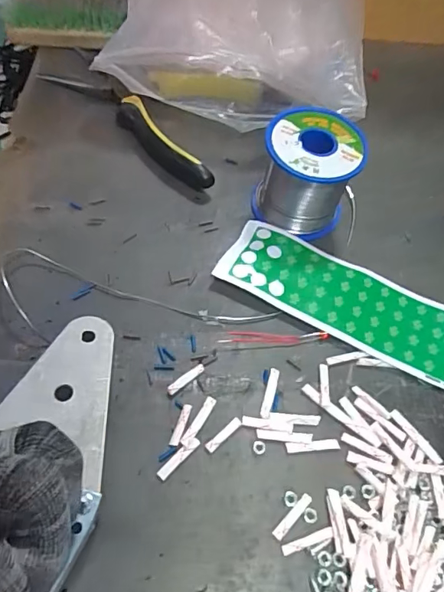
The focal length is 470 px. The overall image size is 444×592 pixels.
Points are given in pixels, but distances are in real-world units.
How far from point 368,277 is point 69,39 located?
337 mm

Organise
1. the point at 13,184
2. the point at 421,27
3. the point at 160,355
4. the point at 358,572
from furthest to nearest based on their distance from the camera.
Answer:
the point at 421,27, the point at 13,184, the point at 160,355, the point at 358,572

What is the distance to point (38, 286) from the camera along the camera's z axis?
0.986ft

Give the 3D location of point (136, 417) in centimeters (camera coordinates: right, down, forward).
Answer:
(-4.7, 6.7, 26.4)

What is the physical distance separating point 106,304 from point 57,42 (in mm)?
278

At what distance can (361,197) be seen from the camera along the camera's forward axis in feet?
1.188

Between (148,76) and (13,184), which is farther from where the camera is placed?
(148,76)

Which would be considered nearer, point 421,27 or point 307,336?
point 307,336

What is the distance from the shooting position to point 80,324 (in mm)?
278

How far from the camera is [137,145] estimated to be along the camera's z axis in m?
0.367

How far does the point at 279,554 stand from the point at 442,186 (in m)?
0.300

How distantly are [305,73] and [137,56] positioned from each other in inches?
5.20

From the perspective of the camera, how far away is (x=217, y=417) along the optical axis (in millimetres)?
267

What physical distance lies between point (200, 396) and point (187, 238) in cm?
11.6

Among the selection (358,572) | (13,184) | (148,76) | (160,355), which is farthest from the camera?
(148,76)

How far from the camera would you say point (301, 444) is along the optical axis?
26.4 cm

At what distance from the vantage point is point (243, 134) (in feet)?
1.255

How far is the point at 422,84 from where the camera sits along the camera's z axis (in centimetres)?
46.2

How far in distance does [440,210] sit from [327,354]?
163mm

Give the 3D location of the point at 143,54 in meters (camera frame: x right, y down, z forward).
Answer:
(-0.057, -0.174, 0.335)

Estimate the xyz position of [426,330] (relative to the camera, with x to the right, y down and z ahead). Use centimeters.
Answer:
(13.3, 2.2, 31.1)

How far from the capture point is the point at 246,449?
26.1cm

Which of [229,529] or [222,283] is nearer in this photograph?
[229,529]
